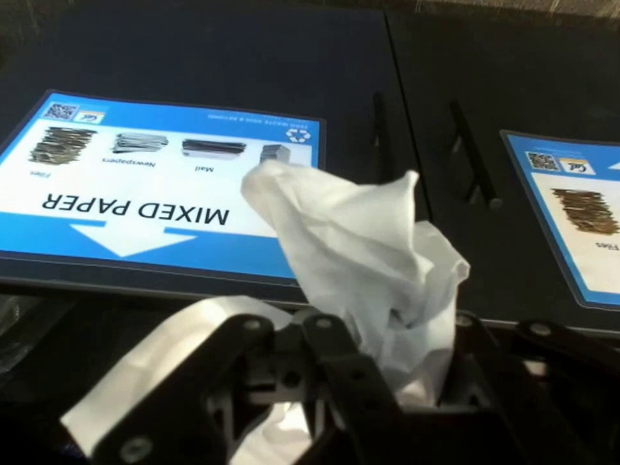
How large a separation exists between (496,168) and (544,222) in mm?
76

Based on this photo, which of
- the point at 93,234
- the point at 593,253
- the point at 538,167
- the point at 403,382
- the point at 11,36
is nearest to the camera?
the point at 403,382

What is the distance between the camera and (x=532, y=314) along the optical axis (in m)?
0.340

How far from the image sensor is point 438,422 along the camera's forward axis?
93 millimetres

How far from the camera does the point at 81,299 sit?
327mm

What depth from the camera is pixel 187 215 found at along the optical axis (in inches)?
14.73

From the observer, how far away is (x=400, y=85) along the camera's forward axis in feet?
1.892

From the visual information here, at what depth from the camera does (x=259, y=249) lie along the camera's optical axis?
0.356m

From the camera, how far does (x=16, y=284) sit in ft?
1.044

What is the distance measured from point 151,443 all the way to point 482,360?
0.236 ft

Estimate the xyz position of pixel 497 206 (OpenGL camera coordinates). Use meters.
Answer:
(0.149, 0.020, -0.384)

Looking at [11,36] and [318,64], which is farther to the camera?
[11,36]

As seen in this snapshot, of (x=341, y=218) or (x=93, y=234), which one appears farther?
(x=93, y=234)

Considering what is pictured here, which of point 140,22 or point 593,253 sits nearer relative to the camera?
point 593,253

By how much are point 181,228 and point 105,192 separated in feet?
0.253

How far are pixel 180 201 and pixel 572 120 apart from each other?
1.464 feet

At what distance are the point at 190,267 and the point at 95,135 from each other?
19.4 centimetres

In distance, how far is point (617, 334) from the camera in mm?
338

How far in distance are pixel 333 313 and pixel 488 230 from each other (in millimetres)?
290

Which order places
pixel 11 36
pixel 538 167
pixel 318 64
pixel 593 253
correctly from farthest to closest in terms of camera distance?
pixel 11 36, pixel 318 64, pixel 538 167, pixel 593 253

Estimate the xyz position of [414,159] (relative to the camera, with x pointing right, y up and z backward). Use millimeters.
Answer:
(101, 71, -465)

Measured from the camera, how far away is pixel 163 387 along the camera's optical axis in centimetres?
9.7

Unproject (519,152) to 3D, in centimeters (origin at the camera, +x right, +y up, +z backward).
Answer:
(21.1, 8.1, -48.9)
